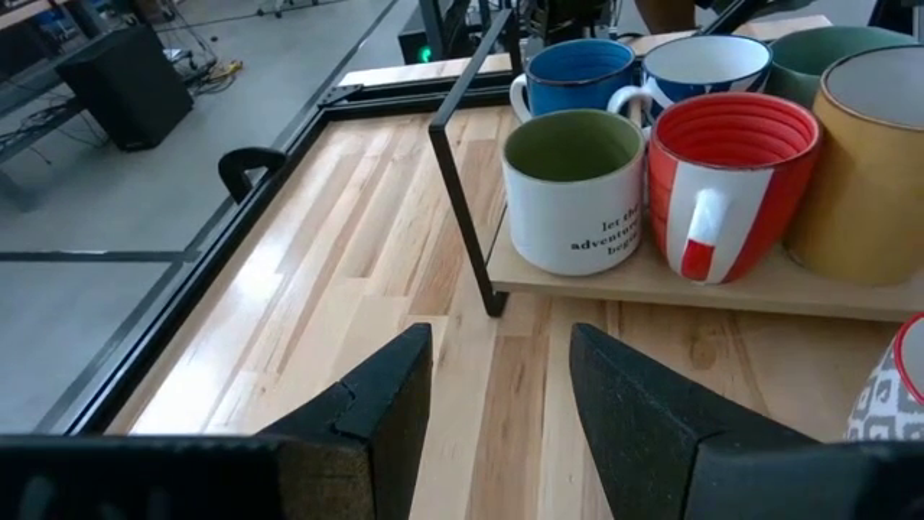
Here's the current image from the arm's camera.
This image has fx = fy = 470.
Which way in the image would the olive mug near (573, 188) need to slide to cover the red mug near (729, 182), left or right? Right.
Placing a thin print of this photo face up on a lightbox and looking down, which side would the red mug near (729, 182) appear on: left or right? Right.
